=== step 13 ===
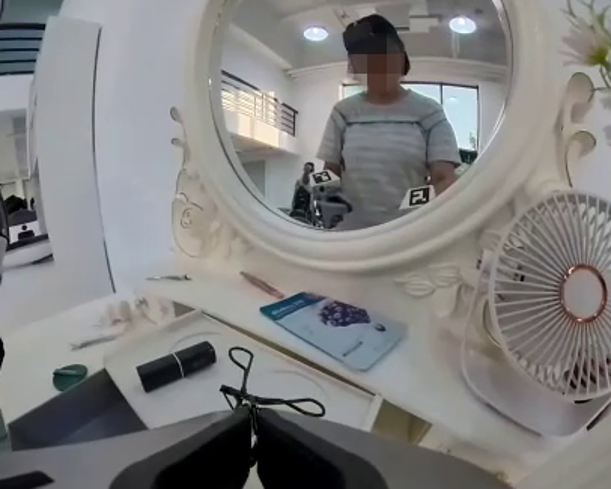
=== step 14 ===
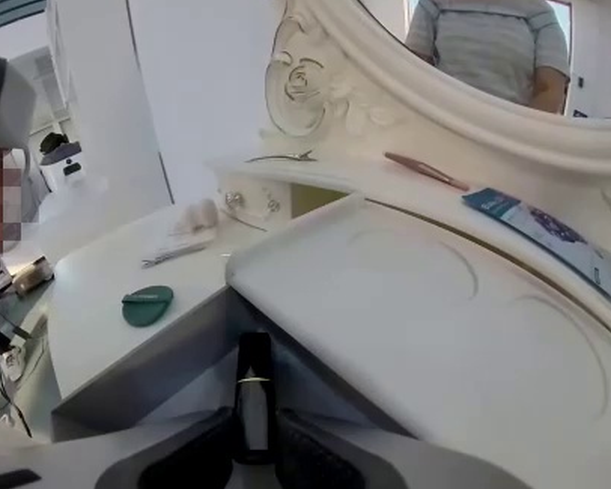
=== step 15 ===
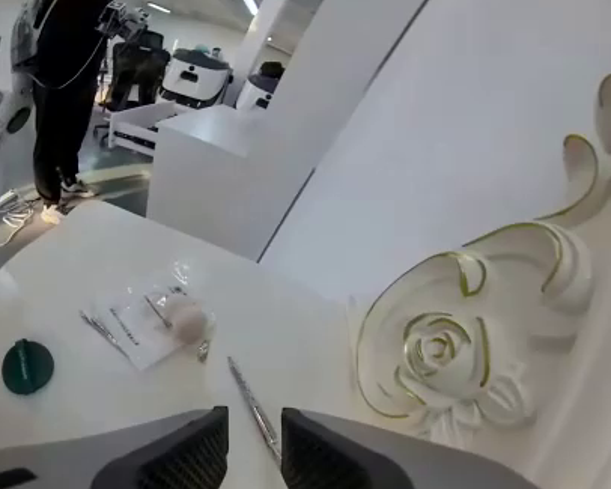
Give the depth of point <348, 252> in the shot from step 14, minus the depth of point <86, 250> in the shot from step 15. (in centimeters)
-8.2 centimetres.

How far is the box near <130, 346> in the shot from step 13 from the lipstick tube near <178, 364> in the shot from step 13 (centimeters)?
Approx. 7.9 centimetres.

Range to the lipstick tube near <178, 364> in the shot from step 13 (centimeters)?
Approx. 15.8 centimetres.

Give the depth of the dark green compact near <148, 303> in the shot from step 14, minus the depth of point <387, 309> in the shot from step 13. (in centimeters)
-10.8 centimetres.

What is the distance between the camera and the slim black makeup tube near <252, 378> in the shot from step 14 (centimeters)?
Approx. 10.2 centimetres.

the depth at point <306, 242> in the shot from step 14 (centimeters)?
Approx. 14.4 centimetres.

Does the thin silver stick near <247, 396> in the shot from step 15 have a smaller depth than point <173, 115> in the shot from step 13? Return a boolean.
True

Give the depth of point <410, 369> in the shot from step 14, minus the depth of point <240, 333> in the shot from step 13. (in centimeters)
-16.2 centimetres.

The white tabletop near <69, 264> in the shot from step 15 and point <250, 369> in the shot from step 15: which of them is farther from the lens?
The white tabletop near <69, 264> in the shot from step 15.

